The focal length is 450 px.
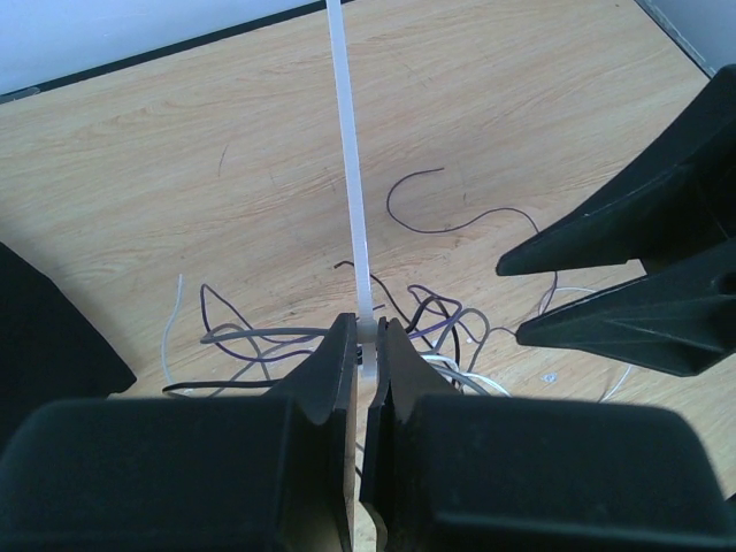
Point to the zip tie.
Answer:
[351, 173]

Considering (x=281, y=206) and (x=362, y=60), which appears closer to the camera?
(x=281, y=206)

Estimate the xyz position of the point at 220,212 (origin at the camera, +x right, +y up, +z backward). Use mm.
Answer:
(-156, 69, -474)

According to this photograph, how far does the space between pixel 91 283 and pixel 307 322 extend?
21.4 cm

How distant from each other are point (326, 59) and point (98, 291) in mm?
377

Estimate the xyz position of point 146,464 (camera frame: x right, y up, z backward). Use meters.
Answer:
(-0.016, -0.013, -0.032)

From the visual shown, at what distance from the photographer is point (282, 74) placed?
0.546m

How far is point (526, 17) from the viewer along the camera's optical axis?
0.615m

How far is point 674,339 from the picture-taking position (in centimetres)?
19.2

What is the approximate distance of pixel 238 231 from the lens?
18.42 inches

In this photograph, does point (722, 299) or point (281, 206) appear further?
point (281, 206)

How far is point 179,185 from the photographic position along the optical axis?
48.1 cm

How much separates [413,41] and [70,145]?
427mm

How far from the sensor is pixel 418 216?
492mm

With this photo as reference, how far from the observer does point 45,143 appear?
484 mm

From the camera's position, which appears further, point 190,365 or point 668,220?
point 190,365

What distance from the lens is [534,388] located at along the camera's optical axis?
43.5 cm

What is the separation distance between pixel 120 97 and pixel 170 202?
0.157m
